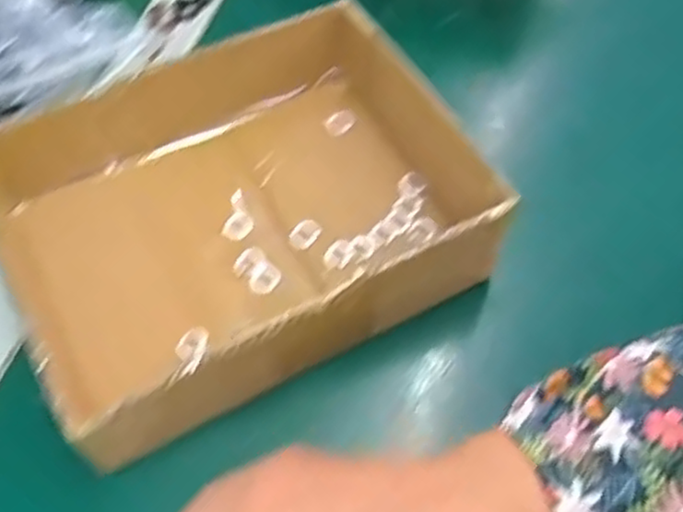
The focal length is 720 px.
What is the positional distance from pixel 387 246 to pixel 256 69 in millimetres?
116

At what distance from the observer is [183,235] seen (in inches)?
14.35

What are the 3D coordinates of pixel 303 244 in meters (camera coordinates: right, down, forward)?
(-0.019, -0.006, 0.360)

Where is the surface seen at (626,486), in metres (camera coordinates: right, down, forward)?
(0.093, 0.076, 0.232)

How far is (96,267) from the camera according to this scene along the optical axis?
1.154 ft

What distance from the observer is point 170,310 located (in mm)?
345

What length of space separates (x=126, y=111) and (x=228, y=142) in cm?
5.6

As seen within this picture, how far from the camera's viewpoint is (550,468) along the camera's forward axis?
235mm

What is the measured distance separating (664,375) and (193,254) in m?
0.222

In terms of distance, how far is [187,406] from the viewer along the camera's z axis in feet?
0.921

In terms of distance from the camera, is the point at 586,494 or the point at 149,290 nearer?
the point at 586,494

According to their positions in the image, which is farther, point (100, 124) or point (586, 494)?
point (100, 124)

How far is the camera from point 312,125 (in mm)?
396

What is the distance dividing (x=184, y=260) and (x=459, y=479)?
184 millimetres

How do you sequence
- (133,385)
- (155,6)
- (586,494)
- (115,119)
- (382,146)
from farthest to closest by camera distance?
1. (155,6)
2. (382,146)
3. (115,119)
4. (133,385)
5. (586,494)

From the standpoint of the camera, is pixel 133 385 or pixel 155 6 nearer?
pixel 133 385

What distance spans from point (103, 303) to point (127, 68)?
13.9 cm

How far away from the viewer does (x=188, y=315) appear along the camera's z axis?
34.4cm

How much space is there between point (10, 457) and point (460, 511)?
0.212m

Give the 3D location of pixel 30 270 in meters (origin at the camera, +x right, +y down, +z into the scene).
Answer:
(-0.148, 0.007, 0.345)

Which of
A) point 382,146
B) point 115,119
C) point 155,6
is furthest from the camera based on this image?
point 155,6

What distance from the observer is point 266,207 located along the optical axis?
0.373 metres

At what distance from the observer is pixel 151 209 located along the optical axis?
36.9cm
